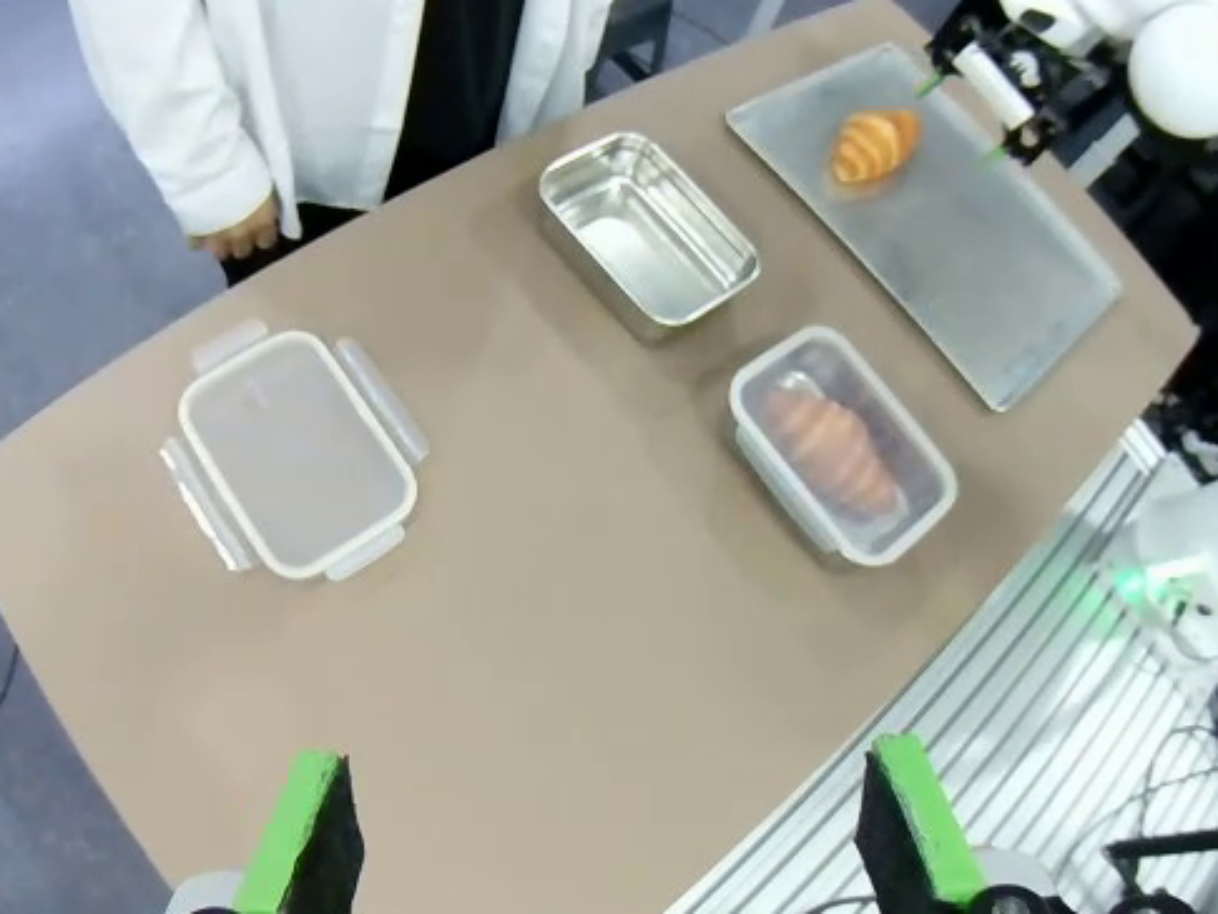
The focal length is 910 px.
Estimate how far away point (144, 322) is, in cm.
159.2
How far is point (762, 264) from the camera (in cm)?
82.3
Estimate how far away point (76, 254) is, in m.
1.60
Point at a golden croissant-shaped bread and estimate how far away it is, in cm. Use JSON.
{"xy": [875, 144], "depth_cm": 85.6}
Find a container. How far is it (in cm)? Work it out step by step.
Position in the image: (664, 257)
Edge pixels: (575, 153), (709, 310)
Size in pixels = √((709 − 575)² + (310 − 153)²) = 206 px
Physical size ≈ 18.3 cm
Depth = focal length × physical size ÷ size in pixels = 910 × 18.3 ÷ 206 = 80.8 cm
